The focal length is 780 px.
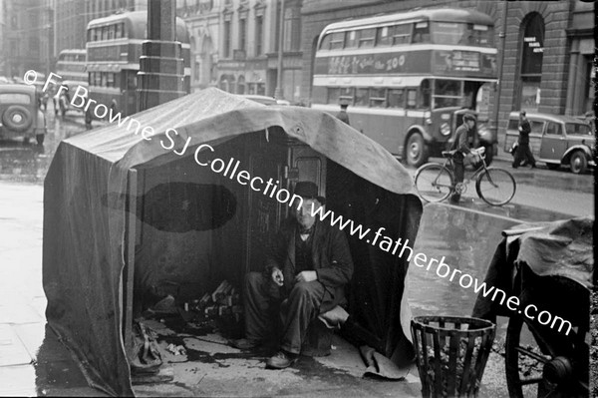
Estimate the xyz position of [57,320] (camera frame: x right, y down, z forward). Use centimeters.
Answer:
(-207, 104, 666)

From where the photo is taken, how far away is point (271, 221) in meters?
6.89

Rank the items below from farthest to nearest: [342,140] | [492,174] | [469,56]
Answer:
1. [469,56]
2. [492,174]
3. [342,140]

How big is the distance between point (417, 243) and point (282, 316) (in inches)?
237

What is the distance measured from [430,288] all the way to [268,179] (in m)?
3.12

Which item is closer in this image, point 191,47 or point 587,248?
point 587,248

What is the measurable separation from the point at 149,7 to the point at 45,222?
3803 millimetres

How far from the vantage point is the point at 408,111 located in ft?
85.3

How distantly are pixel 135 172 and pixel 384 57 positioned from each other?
76.2 feet

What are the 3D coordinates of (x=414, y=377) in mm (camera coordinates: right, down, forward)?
(876, 1357, 5930)

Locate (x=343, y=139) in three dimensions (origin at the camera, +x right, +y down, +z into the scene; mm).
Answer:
(319, -430, 5602)

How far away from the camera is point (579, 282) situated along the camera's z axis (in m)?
4.42

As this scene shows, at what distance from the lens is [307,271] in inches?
240

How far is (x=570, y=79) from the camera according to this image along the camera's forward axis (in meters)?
30.9

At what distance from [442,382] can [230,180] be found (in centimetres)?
306

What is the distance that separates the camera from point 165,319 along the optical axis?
6.98 m

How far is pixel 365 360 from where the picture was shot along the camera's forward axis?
20.1 feet

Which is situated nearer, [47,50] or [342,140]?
[342,140]

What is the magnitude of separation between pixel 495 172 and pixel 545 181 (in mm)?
6122

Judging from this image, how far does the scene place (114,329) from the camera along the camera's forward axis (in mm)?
5129

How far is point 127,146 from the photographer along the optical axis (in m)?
5.61

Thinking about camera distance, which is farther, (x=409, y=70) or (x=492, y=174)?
(x=409, y=70)

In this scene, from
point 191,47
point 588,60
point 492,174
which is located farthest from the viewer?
point 191,47
